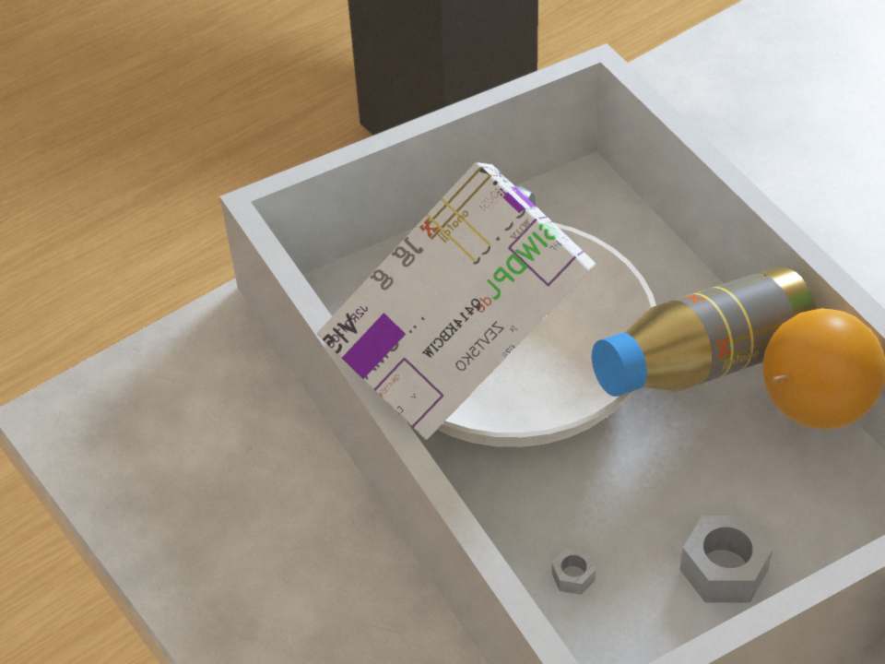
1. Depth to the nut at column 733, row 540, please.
78.5 centimeters
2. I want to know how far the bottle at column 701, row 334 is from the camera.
78.4 centimeters
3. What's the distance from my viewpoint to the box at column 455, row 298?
74.6 centimeters
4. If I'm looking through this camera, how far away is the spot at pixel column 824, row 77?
104.3 centimeters
